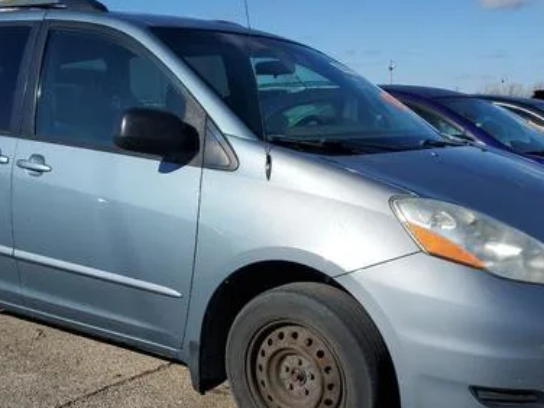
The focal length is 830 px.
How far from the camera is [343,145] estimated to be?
358 centimetres

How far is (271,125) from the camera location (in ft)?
11.7

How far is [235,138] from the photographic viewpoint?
340 cm

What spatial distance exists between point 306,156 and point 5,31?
2.01 meters

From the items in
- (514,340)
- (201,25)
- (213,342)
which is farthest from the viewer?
(201,25)

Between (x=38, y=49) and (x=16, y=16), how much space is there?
1.20ft

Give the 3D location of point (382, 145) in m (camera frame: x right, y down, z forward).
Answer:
(0.49, -0.26, 3.74)

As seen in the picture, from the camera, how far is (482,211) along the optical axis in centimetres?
306

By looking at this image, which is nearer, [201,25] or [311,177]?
[311,177]

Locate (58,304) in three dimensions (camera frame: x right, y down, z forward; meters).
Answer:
(-1.03, 0.49, 3.98)

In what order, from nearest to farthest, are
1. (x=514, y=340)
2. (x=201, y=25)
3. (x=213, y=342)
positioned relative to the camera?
1. (x=514, y=340)
2. (x=213, y=342)
3. (x=201, y=25)

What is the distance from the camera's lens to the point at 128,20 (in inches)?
153

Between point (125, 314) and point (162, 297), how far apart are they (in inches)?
10.8

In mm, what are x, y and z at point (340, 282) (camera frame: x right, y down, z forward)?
(249, 287, 3035)

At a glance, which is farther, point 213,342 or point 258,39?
point 258,39

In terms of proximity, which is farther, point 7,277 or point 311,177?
point 7,277

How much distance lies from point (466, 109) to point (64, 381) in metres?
4.01

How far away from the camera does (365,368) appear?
9.74ft

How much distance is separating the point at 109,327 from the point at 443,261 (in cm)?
167

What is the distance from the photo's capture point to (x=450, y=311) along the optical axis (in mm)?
2832

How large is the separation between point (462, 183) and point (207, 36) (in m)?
1.43

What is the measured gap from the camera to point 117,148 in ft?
12.1

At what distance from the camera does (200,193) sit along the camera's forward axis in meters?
3.39
